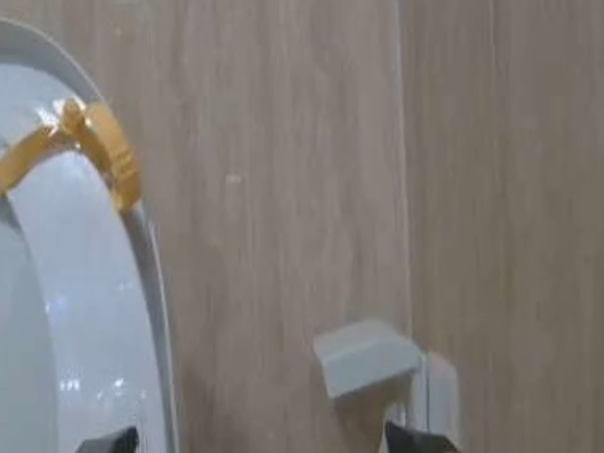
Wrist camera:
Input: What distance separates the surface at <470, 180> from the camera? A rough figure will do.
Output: 56 centimetres
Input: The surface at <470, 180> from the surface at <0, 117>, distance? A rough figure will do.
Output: 45 centimetres
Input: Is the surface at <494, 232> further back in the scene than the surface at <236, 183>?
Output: No
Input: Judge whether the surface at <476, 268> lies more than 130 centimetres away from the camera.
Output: No
